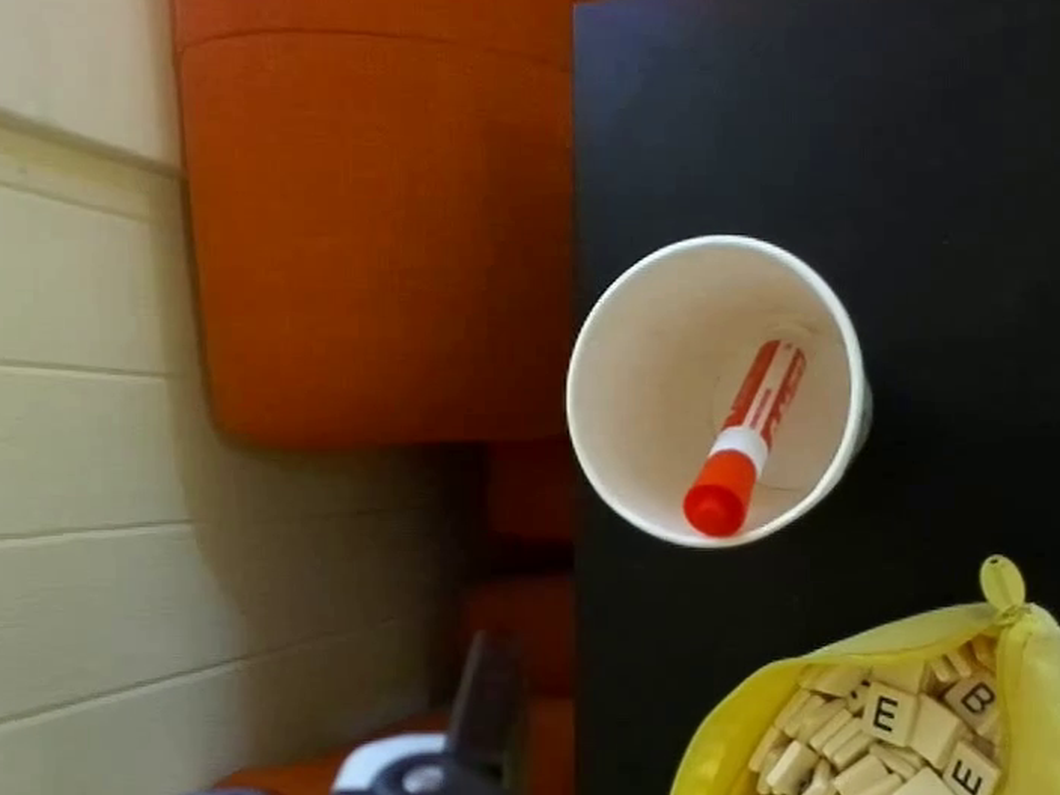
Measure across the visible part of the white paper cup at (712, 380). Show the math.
Physical span: about 8.9 cm
Edge pixels: (678, 243), (752, 541)
Apparent span = sqrt((752 - 678)^2 + (541 - 243)^2) = 307 px
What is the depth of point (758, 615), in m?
0.434
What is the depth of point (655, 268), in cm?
32.5
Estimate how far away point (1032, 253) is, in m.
0.389
